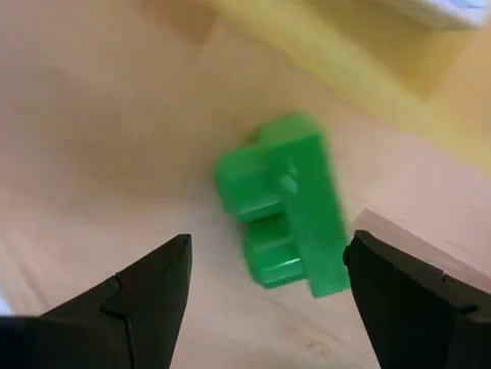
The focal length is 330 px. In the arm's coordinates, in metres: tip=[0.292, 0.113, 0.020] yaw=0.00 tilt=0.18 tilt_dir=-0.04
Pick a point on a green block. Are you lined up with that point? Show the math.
Green block: pixel (273, 175)
Where the gripper would land: (260, 227)
Gap right in the picture: about 0.003 m
Gap up in the picture: about 0.021 m
Picture right, in the arm's axes = (cos(yaw), sin(yaw)) = (cos(0.00), sin(0.00)) = (1.000, 0.000)
Picture up, in the arm's axes = (-sin(yaw), cos(yaw)) = (0.000, 1.000)
Move = gap right * picture right + gap up * picture up = 0.003 * (1.000, 0.000) + 0.021 * (0.000, 1.000) = (0.003, 0.021) m
Target = tip + move = (0.292, 0.113) + (0.003, 0.021) = (0.295, 0.134) m
Length of the move = sqrt(0.003^2 + 0.021^2) = 0.021 m
Lined up (within 0.02 m)? 0.021 >= 0.02, so no
